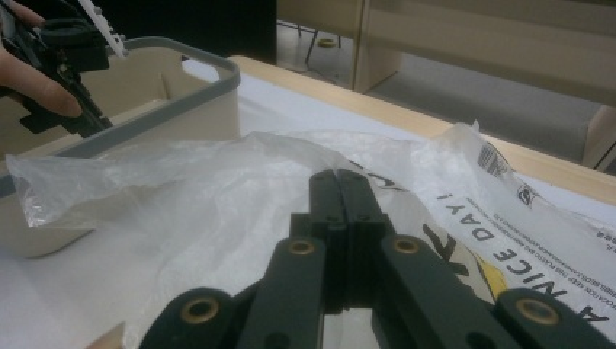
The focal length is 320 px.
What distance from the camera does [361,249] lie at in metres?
0.08

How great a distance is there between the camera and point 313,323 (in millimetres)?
49

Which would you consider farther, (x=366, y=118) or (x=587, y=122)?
(x=587, y=122)

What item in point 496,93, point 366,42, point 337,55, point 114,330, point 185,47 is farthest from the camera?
point 337,55

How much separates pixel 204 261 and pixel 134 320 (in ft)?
0.20

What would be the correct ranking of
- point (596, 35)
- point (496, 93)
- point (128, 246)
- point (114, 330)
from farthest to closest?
point (496, 93) → point (596, 35) → point (128, 246) → point (114, 330)

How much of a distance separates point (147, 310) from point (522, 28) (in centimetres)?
158.7

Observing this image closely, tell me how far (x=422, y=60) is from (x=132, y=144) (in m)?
2.50

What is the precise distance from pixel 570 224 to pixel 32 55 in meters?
0.42

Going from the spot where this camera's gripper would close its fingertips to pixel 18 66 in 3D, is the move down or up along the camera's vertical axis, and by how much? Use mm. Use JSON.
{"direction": "up", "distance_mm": 88}

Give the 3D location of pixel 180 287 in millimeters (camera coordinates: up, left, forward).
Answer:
(-87, 98, 243)

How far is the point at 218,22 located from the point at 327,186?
1460 mm

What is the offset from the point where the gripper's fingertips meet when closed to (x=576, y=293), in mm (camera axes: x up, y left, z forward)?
(-74, -175, 102)

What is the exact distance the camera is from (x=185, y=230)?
0.28 meters

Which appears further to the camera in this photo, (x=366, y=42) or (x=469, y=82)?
(x=469, y=82)

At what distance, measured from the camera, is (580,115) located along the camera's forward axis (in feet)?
6.04

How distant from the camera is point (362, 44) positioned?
172.5 cm

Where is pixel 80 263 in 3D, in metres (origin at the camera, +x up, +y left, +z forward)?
(-0.073, 0.186, 0.258)

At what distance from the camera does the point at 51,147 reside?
14.97 inches

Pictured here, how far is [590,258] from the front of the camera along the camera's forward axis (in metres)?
0.21

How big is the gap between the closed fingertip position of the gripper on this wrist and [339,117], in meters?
0.34

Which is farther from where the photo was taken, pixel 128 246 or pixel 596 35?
pixel 596 35

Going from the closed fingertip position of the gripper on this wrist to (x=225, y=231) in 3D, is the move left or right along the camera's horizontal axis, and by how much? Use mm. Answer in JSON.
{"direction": "left", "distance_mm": 82}

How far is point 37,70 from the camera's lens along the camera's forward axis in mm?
247

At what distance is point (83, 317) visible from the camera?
225 millimetres

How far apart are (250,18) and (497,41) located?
109.8 cm

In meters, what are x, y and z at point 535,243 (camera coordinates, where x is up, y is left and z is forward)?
(-0.053, -0.176, 0.243)
